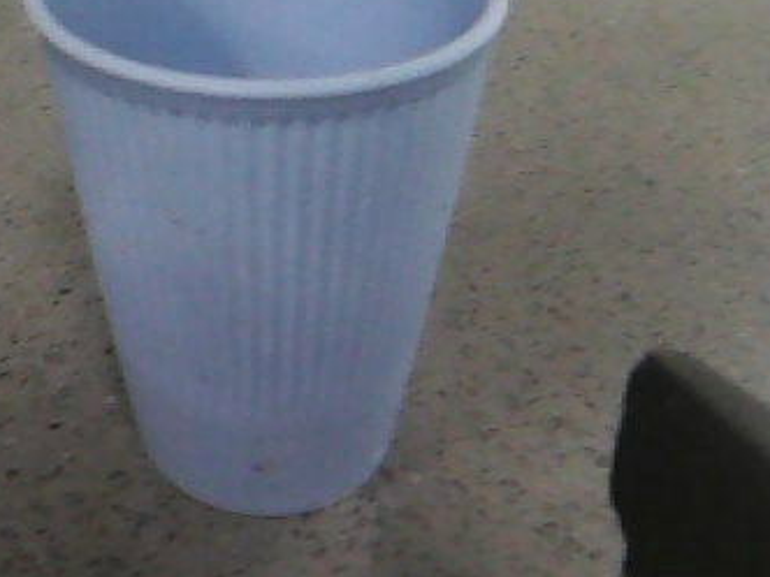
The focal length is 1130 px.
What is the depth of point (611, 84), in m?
0.383
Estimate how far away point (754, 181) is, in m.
0.334
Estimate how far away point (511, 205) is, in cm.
32.4
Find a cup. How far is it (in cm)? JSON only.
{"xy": [272, 200], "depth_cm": 17.1}
